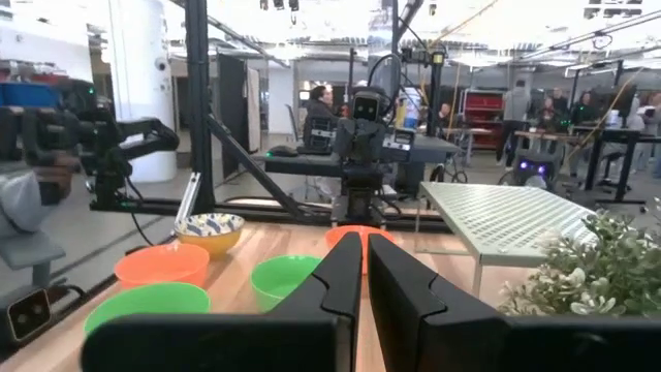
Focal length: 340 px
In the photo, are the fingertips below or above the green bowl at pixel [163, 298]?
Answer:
Above.
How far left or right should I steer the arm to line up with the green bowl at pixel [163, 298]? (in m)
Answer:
left by 0.22
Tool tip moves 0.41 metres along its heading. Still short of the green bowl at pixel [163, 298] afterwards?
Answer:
No.
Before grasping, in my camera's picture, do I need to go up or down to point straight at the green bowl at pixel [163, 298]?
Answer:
down
